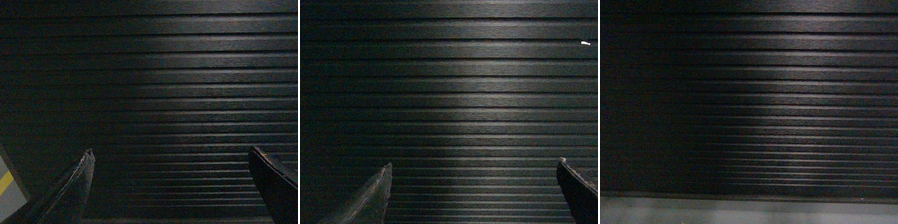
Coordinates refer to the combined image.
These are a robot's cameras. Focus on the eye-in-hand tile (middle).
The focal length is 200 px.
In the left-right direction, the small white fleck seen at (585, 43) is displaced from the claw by 5.7 in to the right.
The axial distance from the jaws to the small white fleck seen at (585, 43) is 7.3 in.
